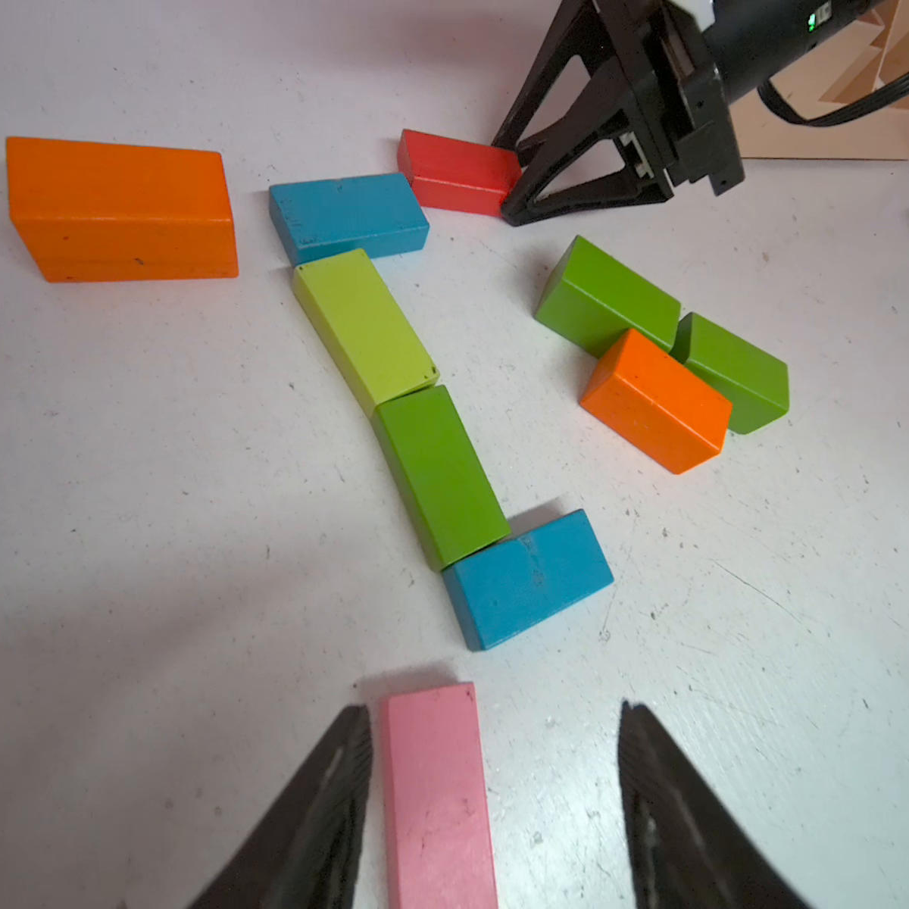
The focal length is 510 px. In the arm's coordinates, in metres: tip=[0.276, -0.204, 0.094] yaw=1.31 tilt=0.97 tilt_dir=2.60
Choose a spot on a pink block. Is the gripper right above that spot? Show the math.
Pink block: at (433, 785)
Spot straight below the gripper: (405, 724)
Gap right in the image ≈ 0.009 m
Gap up in the image ≈ -0.015 m
Image right, in the arm's axes = (cos(yaw), sin(yaw)) = (cos(1.31), sin(1.31)) = (0.258, 0.966)
Image up, in the arm's axes = (-sin(yaw), cos(yaw)) = (-0.966, 0.258)
Move = gap right × image right + gap up × image up = 0.009 × (0.258, 0.966) + (-0.015) × (-0.966, 0.258) = (0.017, 0.005) m
Goal = tip + move = (0.276, -0.204) + (0.017, 0.005) = (0.293, -0.199) m
Length of the move = √(0.017² + 0.005²) = 0.018 m
Lined up (within 0.02 m)? 0.018 < 0.02, so yes
